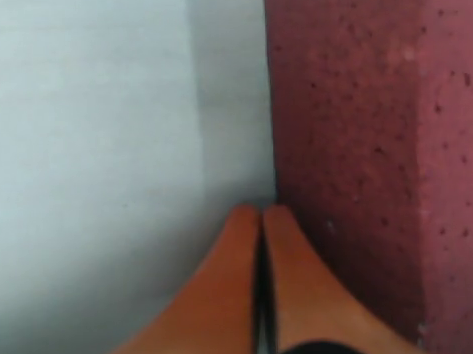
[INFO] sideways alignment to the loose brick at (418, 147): 0.025 meters to the right
